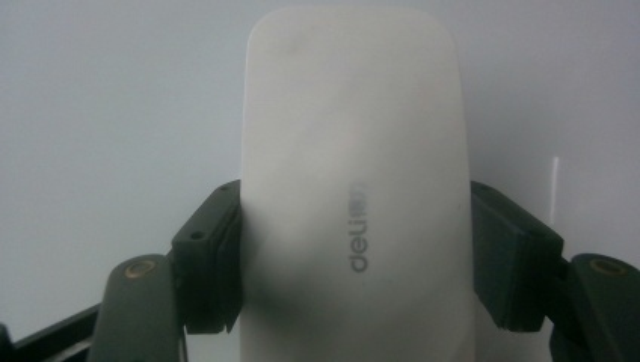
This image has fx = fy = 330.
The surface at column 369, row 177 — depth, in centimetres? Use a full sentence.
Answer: The range from the camera to the surface at column 369, row 177 is 8.6cm.
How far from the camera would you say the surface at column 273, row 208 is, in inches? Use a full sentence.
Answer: The depth of the surface at column 273, row 208 is 3.4in.
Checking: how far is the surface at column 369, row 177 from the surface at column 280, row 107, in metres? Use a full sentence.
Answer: Taking depth into account, the surface at column 369, row 177 and the surface at column 280, row 107 are 0.031m apart.
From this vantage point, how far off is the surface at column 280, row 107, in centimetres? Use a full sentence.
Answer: From the lens, the surface at column 280, row 107 is about 9.0cm away.
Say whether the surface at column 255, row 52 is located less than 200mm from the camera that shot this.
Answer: Yes.
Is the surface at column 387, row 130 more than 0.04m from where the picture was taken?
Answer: Yes.
